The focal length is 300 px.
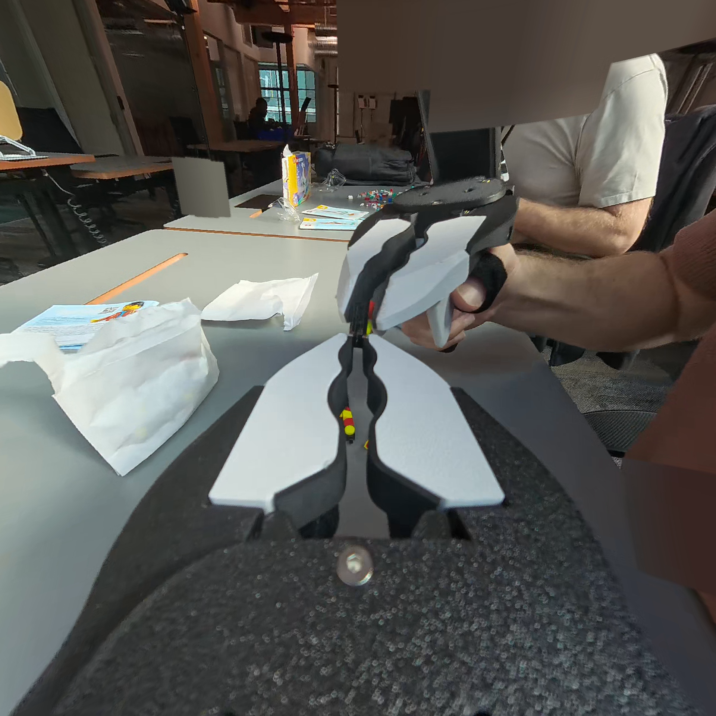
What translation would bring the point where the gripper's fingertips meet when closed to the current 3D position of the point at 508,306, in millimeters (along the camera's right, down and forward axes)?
(136, -37, 127)

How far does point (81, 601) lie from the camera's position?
0.16 meters

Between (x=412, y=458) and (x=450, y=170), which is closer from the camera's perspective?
(x=412, y=458)

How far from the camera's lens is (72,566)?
16.9 centimetres

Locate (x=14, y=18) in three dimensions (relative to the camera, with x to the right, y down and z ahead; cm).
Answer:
(-350.3, -346.9, 306.5)

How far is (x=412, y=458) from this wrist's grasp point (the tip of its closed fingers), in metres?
0.08

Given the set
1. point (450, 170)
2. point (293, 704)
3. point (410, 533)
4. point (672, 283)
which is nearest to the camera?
point (293, 704)

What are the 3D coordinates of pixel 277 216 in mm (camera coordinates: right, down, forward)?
(-234, -410, 873)

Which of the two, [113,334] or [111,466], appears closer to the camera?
[111,466]

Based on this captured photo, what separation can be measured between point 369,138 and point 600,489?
6.08 meters

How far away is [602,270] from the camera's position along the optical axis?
0.28 m

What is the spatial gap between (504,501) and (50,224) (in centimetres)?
278.3

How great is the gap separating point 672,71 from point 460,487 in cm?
740.7

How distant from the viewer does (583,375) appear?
1496mm

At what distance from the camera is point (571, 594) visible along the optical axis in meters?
0.05

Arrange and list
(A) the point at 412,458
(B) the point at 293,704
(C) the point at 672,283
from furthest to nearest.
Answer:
(C) the point at 672,283 > (A) the point at 412,458 > (B) the point at 293,704

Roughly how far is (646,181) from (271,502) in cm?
83.2

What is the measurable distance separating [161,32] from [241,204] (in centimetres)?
644.8

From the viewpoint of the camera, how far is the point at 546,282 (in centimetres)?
26.2

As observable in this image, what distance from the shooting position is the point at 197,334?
0.795 feet

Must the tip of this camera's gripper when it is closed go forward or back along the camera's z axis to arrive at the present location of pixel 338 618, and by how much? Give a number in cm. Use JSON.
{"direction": "back", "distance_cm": 10.0}

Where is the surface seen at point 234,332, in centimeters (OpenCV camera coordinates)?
(-15.3, -3.2, 37.1)

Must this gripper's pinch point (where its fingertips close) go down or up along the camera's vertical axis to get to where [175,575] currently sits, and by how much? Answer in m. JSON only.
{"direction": "down", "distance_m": 0.044}

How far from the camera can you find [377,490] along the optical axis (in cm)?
7.3

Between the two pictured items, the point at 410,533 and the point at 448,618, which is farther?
the point at 410,533

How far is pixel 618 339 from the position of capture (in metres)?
0.29

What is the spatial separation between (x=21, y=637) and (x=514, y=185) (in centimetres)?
99.7
